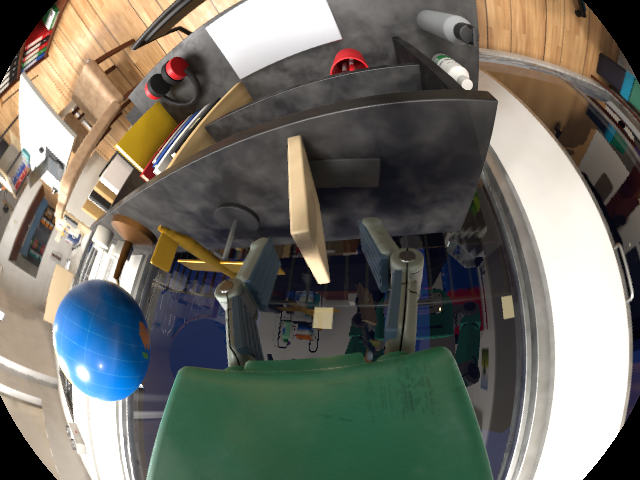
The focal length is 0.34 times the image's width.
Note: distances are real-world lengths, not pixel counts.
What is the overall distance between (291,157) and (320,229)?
0.072 meters

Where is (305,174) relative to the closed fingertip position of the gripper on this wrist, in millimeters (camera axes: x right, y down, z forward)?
(-9, -54, 22)

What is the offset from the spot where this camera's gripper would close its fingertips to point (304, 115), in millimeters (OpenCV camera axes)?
(-12, -112, 33)

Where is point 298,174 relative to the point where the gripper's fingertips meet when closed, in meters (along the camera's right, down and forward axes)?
(-0.014, -0.053, 0.017)

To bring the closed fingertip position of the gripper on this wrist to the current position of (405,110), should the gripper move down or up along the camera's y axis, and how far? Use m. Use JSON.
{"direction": "up", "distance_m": 0.108}

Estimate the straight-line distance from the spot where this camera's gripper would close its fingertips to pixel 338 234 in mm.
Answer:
197

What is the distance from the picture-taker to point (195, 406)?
3.3 centimetres

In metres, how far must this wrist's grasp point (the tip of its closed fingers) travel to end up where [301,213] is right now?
0.025

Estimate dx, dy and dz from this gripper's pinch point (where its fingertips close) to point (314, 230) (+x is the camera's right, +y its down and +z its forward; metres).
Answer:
(-0.002, -0.014, 0.015)

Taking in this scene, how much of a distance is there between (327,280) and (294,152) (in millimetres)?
118

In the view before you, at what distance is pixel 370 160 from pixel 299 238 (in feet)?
0.360

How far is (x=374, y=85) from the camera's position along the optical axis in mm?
274

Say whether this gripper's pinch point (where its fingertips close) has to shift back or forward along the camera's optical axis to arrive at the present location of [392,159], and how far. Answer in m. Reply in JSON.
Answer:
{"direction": "forward", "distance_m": 0.058}

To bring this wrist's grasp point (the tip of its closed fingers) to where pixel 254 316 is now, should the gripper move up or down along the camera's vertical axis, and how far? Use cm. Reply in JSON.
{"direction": "down", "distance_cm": 3.2}

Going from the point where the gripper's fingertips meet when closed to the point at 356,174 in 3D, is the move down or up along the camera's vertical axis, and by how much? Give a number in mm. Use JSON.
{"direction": "up", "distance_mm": 72}

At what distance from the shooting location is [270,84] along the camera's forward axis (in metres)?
0.484

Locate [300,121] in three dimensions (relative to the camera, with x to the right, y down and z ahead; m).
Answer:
(-0.016, -0.098, 0.159)

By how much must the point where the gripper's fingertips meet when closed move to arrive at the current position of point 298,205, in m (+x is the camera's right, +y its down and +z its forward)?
(-0.012, -0.028, 0.004)

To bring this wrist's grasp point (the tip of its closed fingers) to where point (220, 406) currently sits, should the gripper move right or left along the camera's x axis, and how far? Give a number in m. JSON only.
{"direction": "left", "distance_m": 0.020}

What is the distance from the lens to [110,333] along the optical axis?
222mm
